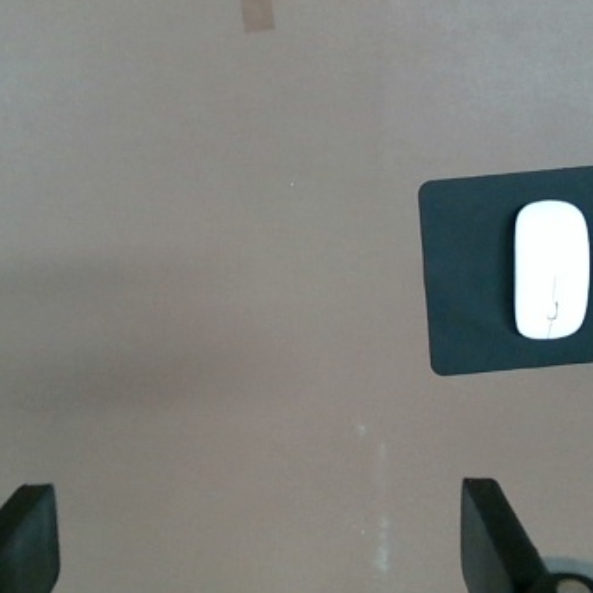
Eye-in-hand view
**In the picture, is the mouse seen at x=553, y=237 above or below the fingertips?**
Above

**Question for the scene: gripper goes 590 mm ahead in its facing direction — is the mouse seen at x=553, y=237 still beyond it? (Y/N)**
N

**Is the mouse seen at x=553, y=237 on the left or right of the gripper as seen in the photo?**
Right

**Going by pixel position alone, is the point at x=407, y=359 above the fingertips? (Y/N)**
Y

